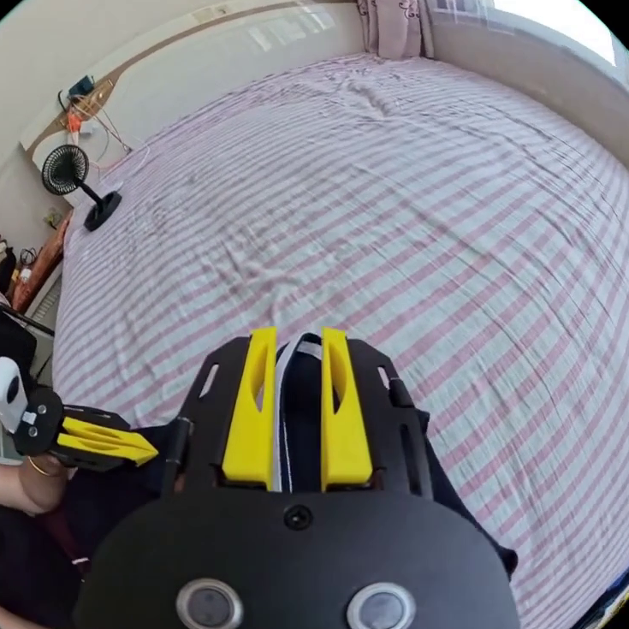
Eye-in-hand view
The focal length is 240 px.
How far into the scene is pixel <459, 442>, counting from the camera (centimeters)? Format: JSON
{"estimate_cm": 23.5}
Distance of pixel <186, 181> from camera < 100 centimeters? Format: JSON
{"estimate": true}
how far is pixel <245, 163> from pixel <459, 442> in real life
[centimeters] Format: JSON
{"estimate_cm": 81.4}
